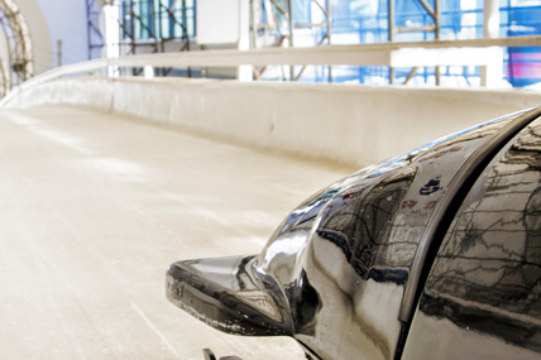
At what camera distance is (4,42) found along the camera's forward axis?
46.3 meters

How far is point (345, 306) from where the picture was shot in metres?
1.60

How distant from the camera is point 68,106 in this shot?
661 inches

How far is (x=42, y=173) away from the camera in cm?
675

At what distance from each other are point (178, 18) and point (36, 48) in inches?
381

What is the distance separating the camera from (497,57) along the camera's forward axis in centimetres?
892

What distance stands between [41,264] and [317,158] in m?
3.98

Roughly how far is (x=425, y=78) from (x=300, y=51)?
1031 cm

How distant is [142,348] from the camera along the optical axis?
9.00 ft

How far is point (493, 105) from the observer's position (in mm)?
5584

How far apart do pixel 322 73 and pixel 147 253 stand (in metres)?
16.9

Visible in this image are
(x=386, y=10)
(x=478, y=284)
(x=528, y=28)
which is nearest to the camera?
(x=478, y=284)

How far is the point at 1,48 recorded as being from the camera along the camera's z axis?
47.5 meters

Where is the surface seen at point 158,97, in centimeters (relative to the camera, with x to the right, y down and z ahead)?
(-146, -107, 1216)

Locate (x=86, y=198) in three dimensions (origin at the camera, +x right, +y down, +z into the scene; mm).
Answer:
(-1101, 113, 5527)

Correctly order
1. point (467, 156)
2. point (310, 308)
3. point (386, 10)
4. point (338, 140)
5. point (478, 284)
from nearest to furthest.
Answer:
point (478, 284), point (467, 156), point (310, 308), point (338, 140), point (386, 10)

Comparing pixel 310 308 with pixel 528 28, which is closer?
pixel 310 308

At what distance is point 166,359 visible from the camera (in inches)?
104

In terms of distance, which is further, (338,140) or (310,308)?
(338,140)

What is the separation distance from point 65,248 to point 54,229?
495 millimetres

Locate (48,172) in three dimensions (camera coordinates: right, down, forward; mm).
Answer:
(-1644, -57, 6824)

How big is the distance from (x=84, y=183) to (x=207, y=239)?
7.06 ft

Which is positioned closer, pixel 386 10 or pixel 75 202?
pixel 75 202
